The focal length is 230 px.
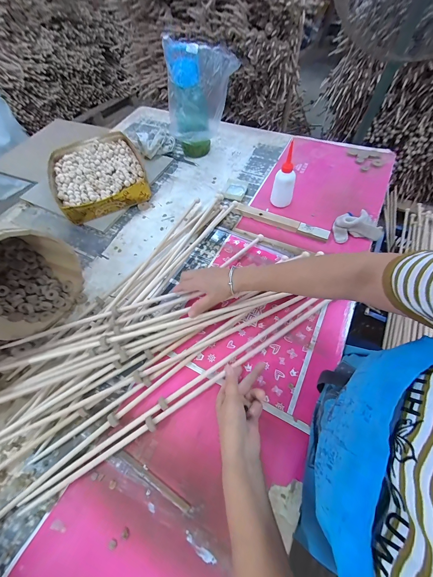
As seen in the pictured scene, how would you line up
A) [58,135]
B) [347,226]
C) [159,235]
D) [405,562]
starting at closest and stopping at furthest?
[405,562], [347,226], [159,235], [58,135]

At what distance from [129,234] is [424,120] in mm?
1413

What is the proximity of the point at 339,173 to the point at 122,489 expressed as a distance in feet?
3.170

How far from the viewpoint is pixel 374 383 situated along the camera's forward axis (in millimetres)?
251

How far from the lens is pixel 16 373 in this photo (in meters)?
0.481

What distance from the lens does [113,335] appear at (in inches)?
18.28

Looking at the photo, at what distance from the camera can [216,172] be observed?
0.801 m

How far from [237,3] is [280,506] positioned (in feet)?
5.383

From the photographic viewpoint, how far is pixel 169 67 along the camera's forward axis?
651 mm

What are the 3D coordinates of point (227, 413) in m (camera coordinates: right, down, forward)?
(0.017, 0.191, 0.350)

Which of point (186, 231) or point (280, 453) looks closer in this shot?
point (280, 453)

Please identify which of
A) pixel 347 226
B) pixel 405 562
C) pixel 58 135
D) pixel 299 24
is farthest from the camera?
pixel 58 135

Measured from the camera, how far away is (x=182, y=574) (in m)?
0.327

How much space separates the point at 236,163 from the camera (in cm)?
81.2

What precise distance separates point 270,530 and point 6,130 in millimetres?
2426

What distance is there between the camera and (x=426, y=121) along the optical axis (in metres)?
1.056

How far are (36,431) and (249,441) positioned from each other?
40.2cm

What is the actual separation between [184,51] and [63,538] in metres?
1.079

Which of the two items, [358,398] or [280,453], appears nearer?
[358,398]

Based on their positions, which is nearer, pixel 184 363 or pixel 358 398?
pixel 358 398

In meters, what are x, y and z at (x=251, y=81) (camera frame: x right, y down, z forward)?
(0.169, -1.002, 1.107)

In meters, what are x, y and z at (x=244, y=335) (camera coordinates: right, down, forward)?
(0.061, 0.102, 0.502)

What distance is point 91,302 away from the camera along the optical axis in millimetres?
559
